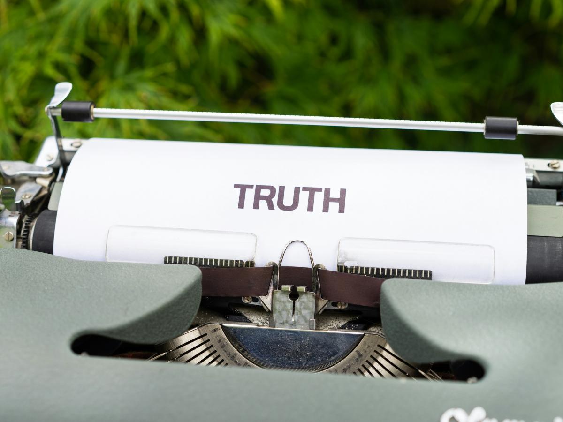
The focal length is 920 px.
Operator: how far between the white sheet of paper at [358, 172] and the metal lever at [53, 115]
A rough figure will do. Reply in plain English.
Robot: Estimated: 16cm.
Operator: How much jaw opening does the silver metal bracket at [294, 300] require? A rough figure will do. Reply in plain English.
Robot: My estimate is 3cm.
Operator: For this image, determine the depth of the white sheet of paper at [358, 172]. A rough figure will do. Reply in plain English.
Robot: 43cm.
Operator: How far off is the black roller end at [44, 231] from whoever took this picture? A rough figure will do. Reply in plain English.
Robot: 43cm from the camera.
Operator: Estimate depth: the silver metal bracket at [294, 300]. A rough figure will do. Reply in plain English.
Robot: That's 41cm.
